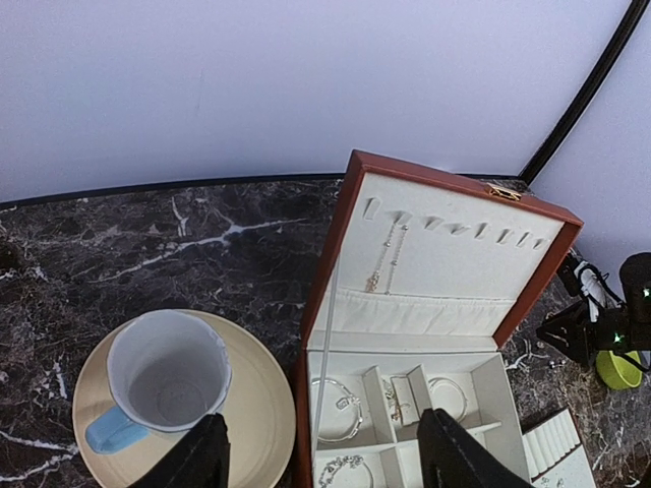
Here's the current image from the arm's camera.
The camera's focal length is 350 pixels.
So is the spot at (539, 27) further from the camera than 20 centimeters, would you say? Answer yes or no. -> Yes
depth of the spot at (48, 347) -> 27.1 centimeters
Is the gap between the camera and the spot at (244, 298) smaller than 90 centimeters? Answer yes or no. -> Yes
